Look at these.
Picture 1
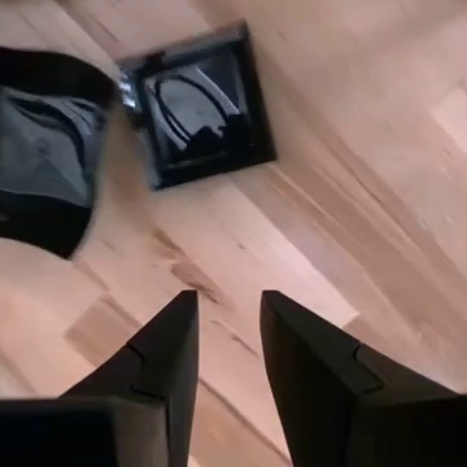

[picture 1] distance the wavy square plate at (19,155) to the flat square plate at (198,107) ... 94 mm
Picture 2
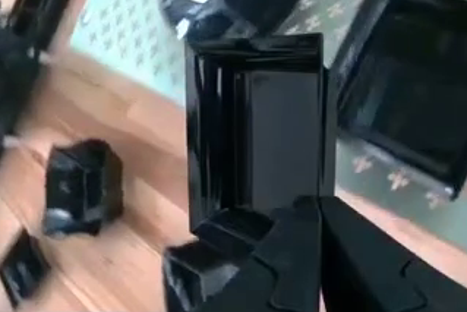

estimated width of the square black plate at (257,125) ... 38 mm
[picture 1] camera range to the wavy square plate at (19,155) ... 212 mm
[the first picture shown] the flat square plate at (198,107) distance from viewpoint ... 195 mm
